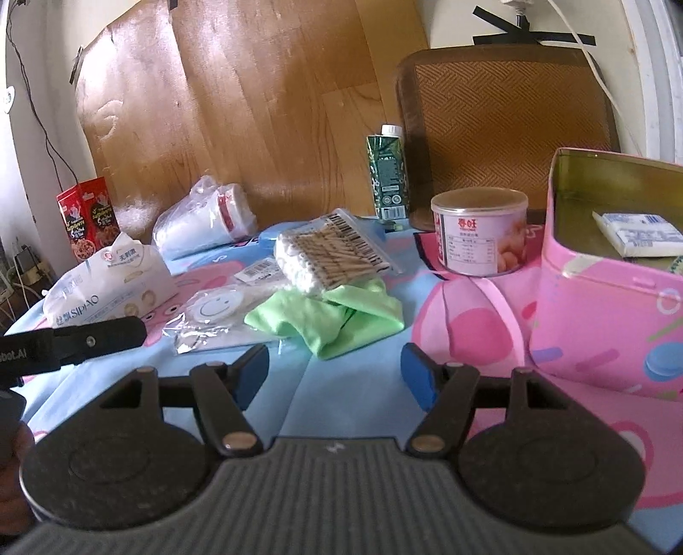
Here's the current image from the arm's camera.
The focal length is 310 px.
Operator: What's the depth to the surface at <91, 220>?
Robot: 480 millimeters.
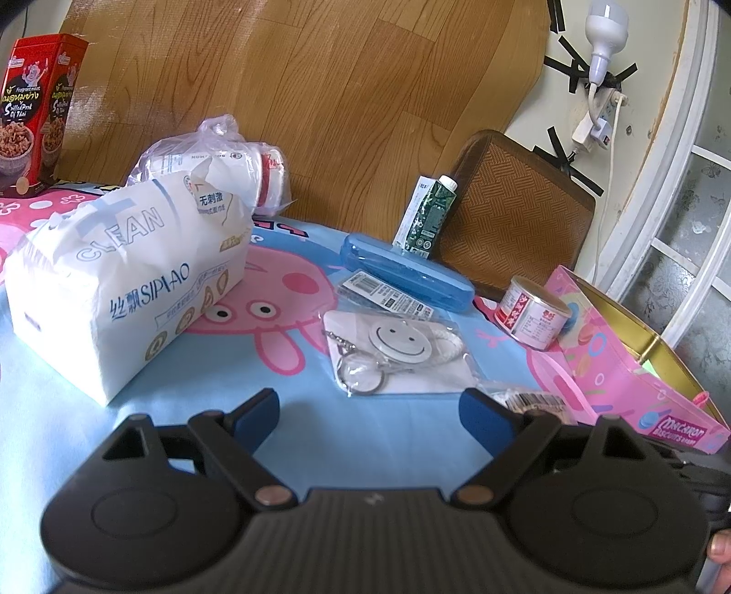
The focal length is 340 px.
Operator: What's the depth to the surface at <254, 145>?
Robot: 350 millimeters.
